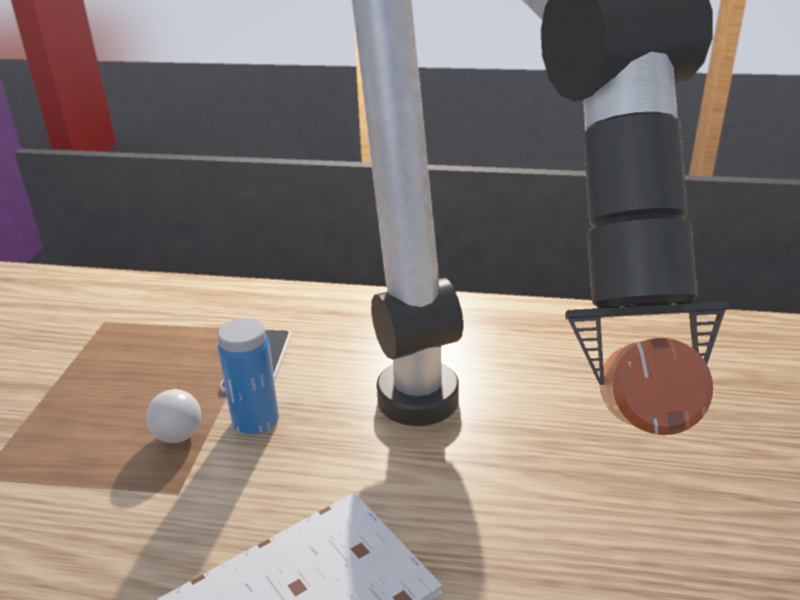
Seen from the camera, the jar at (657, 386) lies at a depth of 51 cm.
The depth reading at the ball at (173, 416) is 96 cm.
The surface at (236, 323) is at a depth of 97 cm.
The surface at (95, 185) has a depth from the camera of 151 cm.
